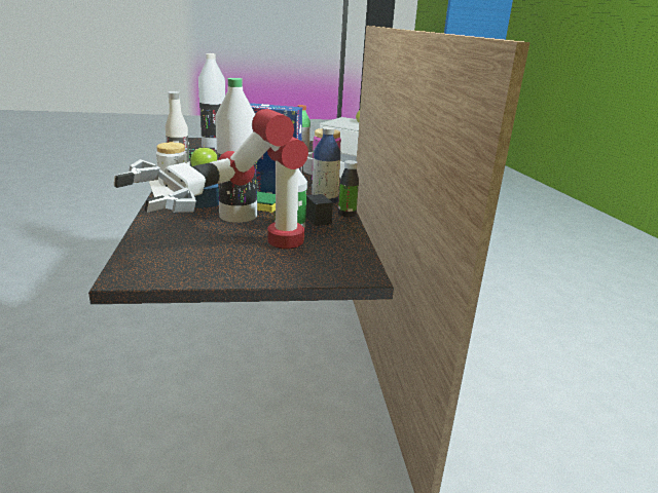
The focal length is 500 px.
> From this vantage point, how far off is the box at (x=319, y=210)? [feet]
4
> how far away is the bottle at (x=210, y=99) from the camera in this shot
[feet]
6
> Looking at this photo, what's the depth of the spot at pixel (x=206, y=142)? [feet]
6
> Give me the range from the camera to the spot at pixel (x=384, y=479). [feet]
4
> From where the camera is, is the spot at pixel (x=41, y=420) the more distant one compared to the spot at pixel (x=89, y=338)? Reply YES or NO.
NO
